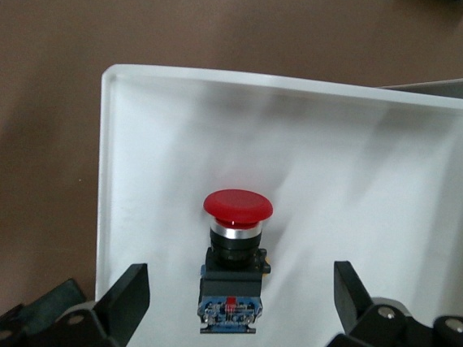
- Where in the image do you see a red button, and how far from the camera (in cm)?
- (235,258), 18 centimetres
